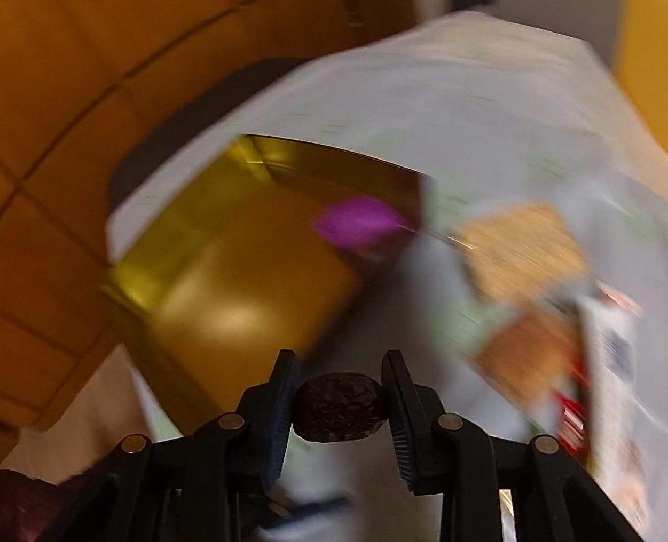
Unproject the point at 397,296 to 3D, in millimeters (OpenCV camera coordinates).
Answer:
(50, 20, 257)

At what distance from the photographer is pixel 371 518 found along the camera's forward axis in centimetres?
17.2

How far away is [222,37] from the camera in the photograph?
2.322 ft

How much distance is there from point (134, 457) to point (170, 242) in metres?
0.361

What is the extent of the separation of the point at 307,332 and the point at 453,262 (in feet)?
0.434

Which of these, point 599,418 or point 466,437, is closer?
point 466,437

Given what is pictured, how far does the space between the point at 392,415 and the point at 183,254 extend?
0.345m

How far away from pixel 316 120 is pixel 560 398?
44.5 cm

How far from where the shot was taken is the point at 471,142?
1.081 feet

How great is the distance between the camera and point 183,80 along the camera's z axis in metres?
0.717

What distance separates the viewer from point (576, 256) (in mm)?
206

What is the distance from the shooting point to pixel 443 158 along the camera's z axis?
1.065ft

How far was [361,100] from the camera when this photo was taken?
44.0 cm

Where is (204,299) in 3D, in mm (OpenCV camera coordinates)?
(-133, 29, 318)

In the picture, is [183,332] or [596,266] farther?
[183,332]

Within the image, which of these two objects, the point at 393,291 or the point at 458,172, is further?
the point at 458,172

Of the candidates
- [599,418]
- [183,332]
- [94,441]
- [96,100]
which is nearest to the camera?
[599,418]

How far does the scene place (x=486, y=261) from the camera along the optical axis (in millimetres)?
227

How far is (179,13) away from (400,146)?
0.748 metres

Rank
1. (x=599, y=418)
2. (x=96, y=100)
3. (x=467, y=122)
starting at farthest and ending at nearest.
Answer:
1. (x=96, y=100)
2. (x=467, y=122)
3. (x=599, y=418)

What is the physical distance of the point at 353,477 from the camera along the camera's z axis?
191 mm

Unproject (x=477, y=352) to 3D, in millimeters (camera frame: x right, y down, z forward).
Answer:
(102, 58, 213)

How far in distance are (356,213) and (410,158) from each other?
4.60 inches
